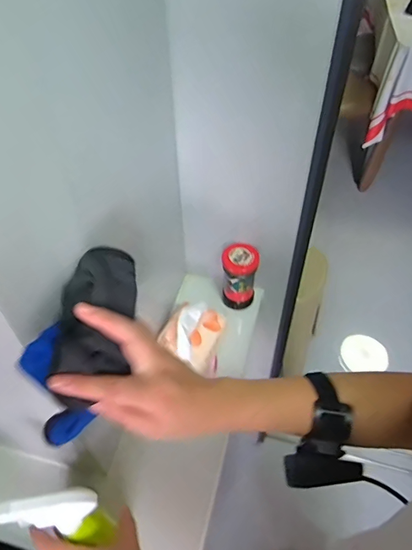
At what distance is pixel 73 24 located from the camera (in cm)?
53.9

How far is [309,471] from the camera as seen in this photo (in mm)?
405

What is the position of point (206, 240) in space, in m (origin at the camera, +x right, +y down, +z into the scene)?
(0.000, -0.062, 0.788)

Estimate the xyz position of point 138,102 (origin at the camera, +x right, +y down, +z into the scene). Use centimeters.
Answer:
(-9.4, -24.2, 60.8)

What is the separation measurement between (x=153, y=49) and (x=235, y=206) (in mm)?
280

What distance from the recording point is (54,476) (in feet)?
2.096

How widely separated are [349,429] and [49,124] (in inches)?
21.48

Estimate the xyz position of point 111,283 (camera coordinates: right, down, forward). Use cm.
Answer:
(-7.9, 0.7, 36.5)

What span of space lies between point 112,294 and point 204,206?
41.2cm

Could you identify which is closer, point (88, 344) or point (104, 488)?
point (88, 344)

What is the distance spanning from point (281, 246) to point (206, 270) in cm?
15.3

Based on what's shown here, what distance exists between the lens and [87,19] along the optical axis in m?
0.535

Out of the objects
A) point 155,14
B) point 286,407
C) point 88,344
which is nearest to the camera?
point 88,344

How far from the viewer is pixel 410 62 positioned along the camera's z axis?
1.676m

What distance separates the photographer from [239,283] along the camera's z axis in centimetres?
75.4

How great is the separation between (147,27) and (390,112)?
1.648 meters

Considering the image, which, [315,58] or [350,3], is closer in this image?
[350,3]

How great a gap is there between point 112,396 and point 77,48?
0.453 m

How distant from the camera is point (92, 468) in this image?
24.49 inches

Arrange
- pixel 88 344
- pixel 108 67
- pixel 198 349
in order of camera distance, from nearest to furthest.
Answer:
pixel 88 344
pixel 108 67
pixel 198 349

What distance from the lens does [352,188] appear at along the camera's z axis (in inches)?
96.67

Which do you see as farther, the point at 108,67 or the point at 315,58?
the point at 108,67

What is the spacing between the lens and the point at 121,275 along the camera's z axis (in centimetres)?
37.0
